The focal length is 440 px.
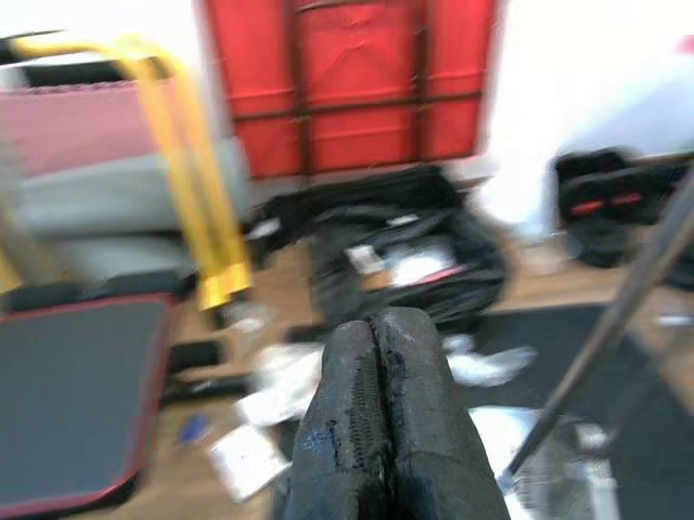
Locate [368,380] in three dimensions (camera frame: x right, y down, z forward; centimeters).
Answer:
(0.2, 2.0, 7.2)

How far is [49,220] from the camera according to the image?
106.4 centimetres

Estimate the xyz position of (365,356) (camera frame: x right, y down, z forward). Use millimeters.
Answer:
(2, 17, 78)

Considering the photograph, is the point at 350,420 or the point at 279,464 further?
the point at 279,464

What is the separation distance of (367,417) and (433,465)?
0.011 meters

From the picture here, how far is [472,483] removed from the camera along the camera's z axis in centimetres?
6.1

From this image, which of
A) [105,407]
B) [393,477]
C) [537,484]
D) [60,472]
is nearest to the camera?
[393,477]

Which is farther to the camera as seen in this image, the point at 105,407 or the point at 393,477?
the point at 105,407

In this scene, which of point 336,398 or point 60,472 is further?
point 60,472

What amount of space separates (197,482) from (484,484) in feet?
3.263

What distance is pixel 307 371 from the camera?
1.053 metres

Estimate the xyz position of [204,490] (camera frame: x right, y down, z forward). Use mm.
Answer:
(-302, 465, 884)

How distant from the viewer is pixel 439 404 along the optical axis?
0.068 meters

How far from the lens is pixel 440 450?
6.2cm

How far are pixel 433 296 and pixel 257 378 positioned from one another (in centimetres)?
45.0

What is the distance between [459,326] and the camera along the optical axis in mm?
1043

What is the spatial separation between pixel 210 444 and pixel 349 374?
1.008 meters

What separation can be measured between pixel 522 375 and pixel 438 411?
3.493 ft

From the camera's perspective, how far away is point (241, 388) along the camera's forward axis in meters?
1.032

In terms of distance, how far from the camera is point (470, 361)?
102.1 centimetres

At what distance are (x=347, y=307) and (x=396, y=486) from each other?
2.994ft

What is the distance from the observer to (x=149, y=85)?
0.976 meters

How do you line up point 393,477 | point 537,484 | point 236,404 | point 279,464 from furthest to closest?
point 236,404, point 279,464, point 537,484, point 393,477
